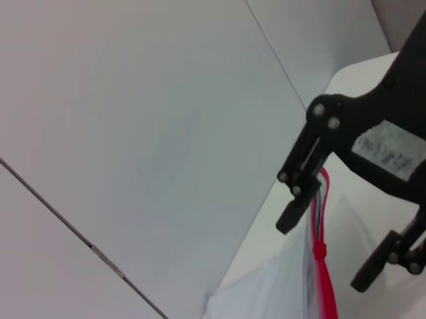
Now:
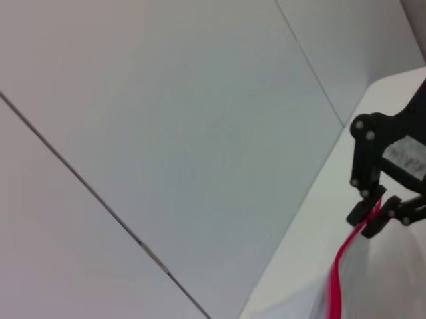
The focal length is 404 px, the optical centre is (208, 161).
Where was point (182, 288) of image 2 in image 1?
[140, 292]
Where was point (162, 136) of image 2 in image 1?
[113, 127]
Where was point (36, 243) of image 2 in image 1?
out of view
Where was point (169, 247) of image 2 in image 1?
[124, 249]
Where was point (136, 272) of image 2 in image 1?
[86, 278]
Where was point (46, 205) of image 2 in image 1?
out of view
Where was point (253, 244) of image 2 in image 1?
[217, 241]
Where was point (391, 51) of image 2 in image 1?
[356, 37]
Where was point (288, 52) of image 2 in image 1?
[250, 37]
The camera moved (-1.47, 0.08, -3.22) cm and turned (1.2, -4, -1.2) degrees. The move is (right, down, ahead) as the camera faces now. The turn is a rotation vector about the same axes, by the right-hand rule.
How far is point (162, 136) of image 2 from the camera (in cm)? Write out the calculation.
Same point in image 1: (113, 127)
Lens distortion: small
Without the rotation = (113, 127) rotated by (-1.2, 4, 1.2) degrees = (143, 134)
Shift in x = 143 - 162 = -19 px
Pixels from centre = 143 - 208 = -65 px
Depth = (focal length * move right - pixels from centre * move ahead) / shift = (404 * (-1.47) - (-65) * (-3.22)) / (-19) = (-593.88 - 209.3) / (-19) = -803.18 / (-19) = 42.3 cm
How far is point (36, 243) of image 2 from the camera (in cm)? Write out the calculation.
Same point in image 1: out of view, so can't triangulate
Depth ≈ 34.4 cm
